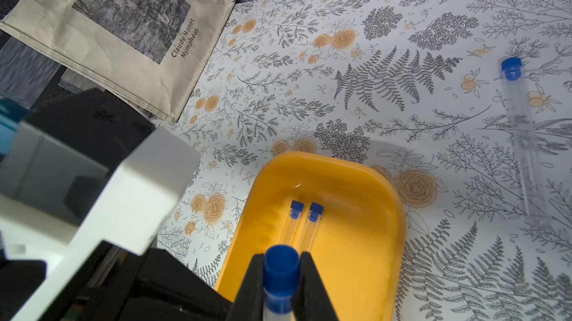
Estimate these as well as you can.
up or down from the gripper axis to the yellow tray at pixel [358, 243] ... down
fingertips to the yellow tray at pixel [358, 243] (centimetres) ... 18.9
